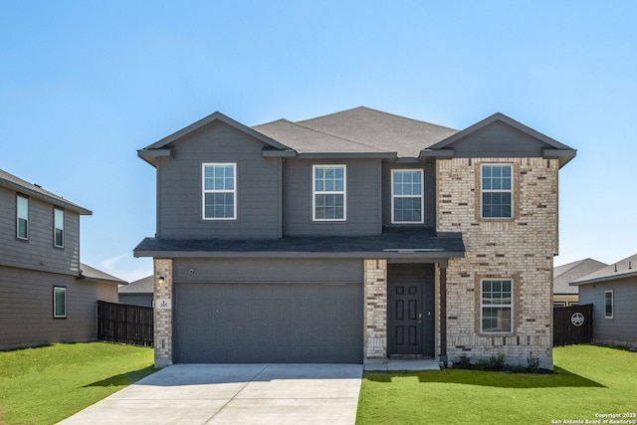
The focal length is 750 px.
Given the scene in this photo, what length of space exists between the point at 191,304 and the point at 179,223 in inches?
80.7

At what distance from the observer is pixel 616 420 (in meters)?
11.8

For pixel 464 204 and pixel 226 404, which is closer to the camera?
pixel 226 404

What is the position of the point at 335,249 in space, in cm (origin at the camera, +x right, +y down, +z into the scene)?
(41, 87, 1777)

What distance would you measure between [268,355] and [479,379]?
17.0ft

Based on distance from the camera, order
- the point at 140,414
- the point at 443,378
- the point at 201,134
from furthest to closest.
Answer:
the point at 201,134, the point at 443,378, the point at 140,414

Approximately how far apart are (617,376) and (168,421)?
1088 centimetres

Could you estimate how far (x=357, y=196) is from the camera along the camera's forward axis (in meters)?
18.8

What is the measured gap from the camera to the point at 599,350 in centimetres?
2442

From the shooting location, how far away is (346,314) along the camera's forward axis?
1809 cm

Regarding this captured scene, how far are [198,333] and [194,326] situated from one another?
0.64ft

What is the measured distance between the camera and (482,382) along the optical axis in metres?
15.3

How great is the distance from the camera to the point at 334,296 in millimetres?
18125

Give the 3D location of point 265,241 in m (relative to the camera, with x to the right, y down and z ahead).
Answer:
(-1.31, 0.71, 18.47)

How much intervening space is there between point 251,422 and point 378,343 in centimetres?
631

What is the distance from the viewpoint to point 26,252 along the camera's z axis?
24.8m

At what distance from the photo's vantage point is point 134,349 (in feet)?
85.6

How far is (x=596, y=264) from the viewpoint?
125 feet

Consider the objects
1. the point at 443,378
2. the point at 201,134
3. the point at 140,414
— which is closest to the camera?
the point at 140,414

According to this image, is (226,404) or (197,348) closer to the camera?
(226,404)

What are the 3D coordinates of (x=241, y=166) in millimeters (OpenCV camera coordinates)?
(-1929, -1145, 18719)

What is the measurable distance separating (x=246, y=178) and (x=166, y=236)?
2.46 meters
